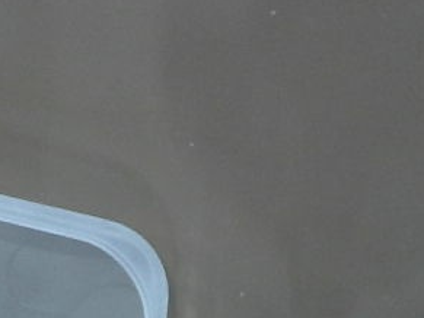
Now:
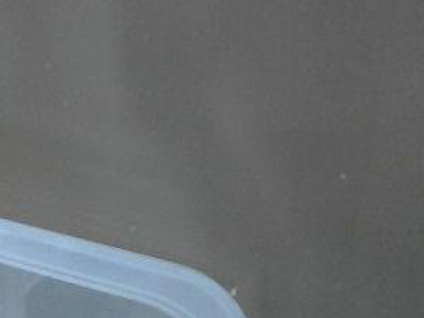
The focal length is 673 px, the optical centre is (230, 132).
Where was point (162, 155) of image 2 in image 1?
[99, 138]
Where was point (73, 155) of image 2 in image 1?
[30, 140]
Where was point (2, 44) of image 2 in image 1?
out of view
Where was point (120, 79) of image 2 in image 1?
[69, 77]
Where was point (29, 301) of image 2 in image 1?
out of view
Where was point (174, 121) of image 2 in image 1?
[109, 111]
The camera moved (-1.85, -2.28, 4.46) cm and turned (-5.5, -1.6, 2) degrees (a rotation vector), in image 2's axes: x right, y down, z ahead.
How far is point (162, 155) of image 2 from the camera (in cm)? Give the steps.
Match in image 1: (99, 138)
Lens distortion: small
Corrected for the turn = (99, 138) rotated by (5.5, 1.6, -2) degrees = (117, 78)
Disparity in y = 78 - 155 = -77 px
Pixels from centre = 78 - 132 = -54 px
Depth = (focal length × move down - pixels from centre × move ahead) / disparity = (673 × (-2.28) - (-54) × 4.46) / (-77) = (-1534.44 - (-240.84)) / (-77) = -1293.6 / (-77) = 16.8 cm
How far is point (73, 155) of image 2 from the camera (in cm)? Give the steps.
Match in image 1: (30, 140)
Lens distortion: small
Corrected for the turn = (30, 140) rotated by (5.5, 1.6, -2) degrees = (49, 82)
Disparity in y = 82 - 155 = -73 px
Pixels from centre = 82 - 132 = -50 px
Depth = (focal length × move down - pixels from centre × move ahead) / disparity = (673 × (-2.28) - (-50) × 4.46) / (-73) = (-1534.44 - (-223)) / (-73) = -1311.44 / (-73) = 18.0 cm
